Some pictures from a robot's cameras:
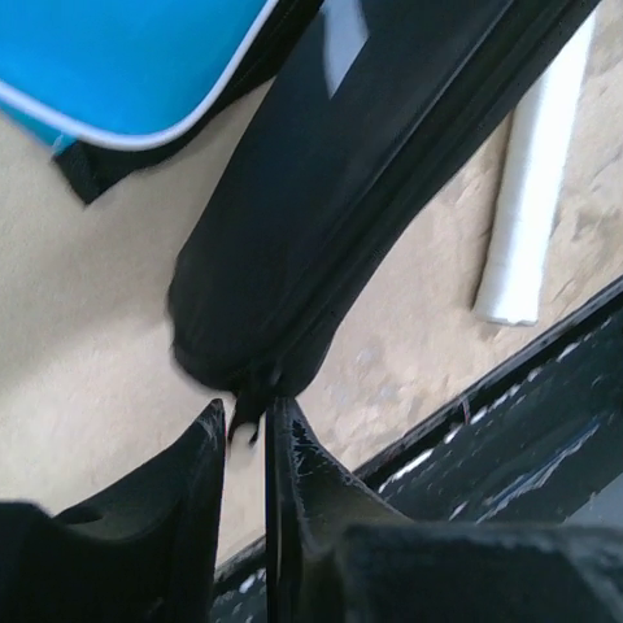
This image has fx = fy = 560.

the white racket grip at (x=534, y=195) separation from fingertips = 0.179 meters.
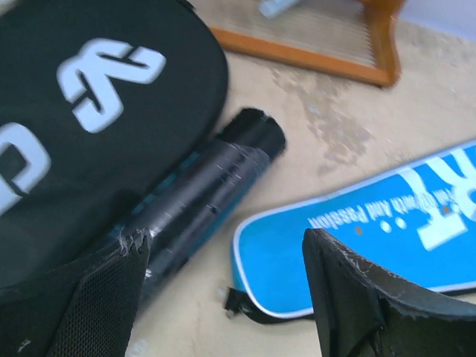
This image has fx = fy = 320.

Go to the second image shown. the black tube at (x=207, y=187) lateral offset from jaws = 0.030 meters left.
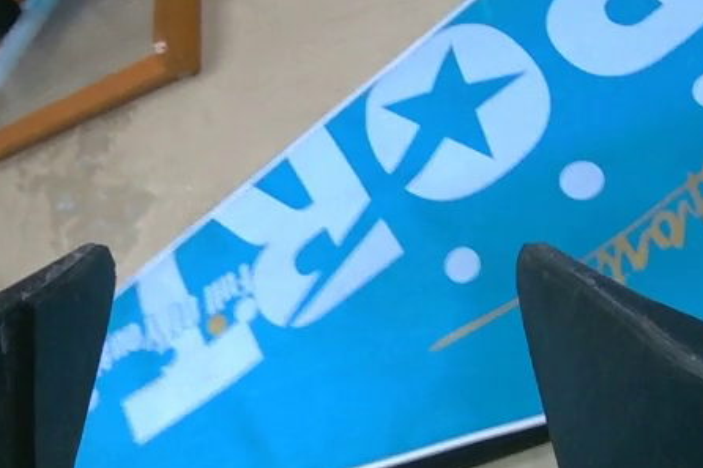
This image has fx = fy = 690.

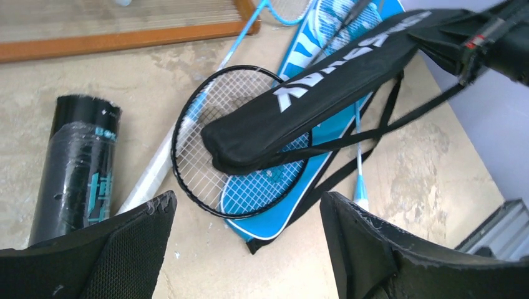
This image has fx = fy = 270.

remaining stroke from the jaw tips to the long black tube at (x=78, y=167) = 0.090 meters.
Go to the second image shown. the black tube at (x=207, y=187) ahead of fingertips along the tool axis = 0.101 meters.
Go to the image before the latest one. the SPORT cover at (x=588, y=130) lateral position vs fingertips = 0.118 meters right.
